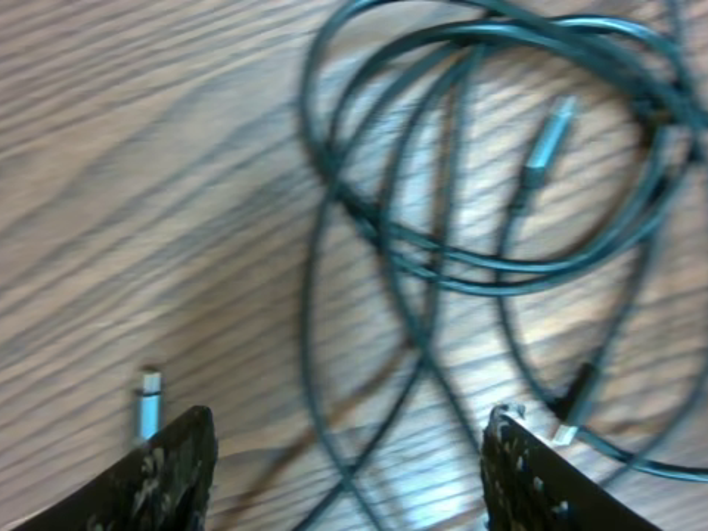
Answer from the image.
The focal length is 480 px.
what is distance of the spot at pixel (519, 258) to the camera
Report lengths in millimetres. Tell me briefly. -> Depth: 171 mm.
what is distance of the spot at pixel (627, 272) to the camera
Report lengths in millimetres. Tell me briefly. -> Depth: 173 mm.
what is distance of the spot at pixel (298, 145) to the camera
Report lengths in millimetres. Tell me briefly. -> Depth: 166 mm.
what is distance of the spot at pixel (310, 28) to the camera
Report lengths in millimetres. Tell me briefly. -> Depth: 163 mm.
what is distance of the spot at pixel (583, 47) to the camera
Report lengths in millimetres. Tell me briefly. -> Depth: 156 mm.
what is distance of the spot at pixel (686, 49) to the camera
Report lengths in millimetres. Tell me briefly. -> Depth: 167 mm.
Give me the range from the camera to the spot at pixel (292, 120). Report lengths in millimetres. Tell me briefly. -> The spot at pixel (292, 120) sits about 165 mm away.
